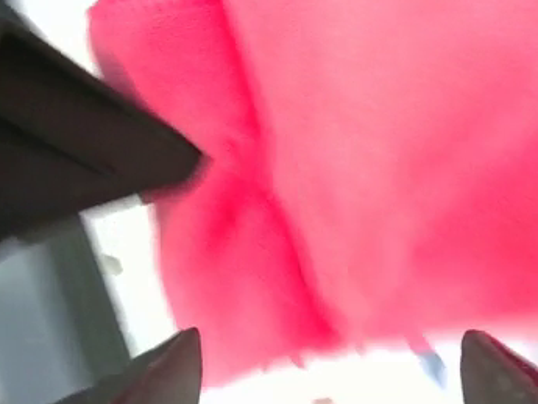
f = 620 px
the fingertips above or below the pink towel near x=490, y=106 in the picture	below
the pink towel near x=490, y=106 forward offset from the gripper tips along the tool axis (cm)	4.2
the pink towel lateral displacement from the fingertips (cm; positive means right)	3.8
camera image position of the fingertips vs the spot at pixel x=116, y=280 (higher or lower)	lower
